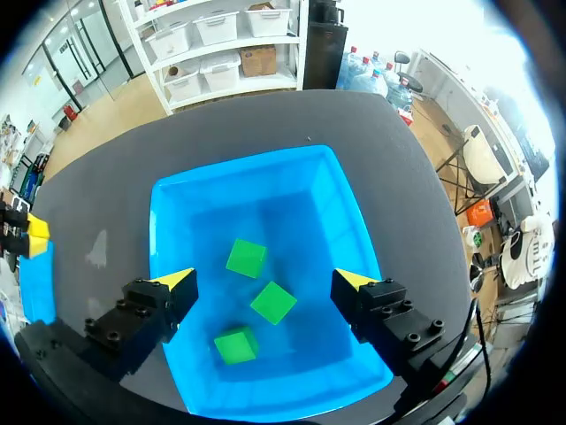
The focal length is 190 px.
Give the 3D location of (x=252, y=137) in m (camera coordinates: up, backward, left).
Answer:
(0.101, -0.260, 0.029)

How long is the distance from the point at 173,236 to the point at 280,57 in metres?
1.761

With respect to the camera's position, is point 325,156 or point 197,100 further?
point 197,100

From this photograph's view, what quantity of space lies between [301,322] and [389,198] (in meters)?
0.189

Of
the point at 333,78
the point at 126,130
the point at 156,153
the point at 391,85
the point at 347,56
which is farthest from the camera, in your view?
the point at 126,130

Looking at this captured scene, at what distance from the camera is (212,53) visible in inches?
42.41

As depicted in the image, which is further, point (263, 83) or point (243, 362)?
point (263, 83)

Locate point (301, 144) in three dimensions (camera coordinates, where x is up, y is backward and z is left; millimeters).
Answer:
(87, -251, -41)

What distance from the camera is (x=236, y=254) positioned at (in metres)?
0.159

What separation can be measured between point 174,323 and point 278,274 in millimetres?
126

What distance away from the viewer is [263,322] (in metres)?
0.165

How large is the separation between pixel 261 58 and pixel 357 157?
1.383 meters

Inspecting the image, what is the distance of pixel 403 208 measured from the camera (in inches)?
8.27

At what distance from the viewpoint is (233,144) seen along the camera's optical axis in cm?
25.6

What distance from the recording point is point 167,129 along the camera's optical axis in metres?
0.279

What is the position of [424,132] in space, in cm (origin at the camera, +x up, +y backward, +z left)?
(59.0, -102.3, -121.2)

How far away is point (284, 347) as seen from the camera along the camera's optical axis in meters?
0.153

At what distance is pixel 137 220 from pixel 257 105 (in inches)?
10.43

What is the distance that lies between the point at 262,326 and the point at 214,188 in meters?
0.147

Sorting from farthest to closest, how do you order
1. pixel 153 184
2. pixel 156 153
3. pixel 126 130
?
pixel 126 130, pixel 156 153, pixel 153 184

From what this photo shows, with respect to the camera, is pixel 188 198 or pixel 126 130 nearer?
pixel 188 198

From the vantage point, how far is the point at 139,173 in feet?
0.804

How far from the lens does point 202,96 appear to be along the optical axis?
118.6cm
